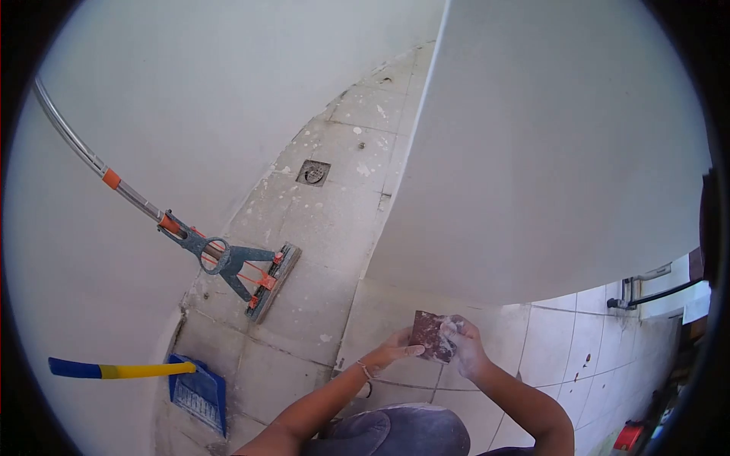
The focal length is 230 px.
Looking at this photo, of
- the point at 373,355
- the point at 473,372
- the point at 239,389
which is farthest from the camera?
the point at 239,389

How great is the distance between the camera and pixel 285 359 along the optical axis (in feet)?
2.028

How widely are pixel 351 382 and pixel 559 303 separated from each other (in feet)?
2.720

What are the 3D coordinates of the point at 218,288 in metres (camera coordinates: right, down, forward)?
(-0.507, 0.215, 0.698)

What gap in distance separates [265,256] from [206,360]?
49.3cm

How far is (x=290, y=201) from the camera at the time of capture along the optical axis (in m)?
0.814

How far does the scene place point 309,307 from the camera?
0.680 metres

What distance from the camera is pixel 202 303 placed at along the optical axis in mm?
673

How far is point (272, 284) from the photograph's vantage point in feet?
2.135

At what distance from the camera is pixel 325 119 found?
96.6 cm

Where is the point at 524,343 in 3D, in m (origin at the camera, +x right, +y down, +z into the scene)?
(0.553, 0.396, 0.580)

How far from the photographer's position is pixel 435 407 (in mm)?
231

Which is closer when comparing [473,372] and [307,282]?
[473,372]

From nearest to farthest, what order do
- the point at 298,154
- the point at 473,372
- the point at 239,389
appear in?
the point at 473,372
the point at 239,389
the point at 298,154

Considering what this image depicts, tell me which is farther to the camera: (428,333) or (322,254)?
(322,254)

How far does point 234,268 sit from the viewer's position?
509mm

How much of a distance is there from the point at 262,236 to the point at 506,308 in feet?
2.843

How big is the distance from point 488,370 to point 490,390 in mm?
45

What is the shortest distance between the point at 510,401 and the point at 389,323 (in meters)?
0.395

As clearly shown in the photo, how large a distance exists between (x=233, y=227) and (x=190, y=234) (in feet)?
1.521

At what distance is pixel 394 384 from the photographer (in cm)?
54.3

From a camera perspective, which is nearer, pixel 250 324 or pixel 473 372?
pixel 473 372

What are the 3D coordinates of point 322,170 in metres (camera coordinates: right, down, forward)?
(-0.149, -0.216, 0.863)
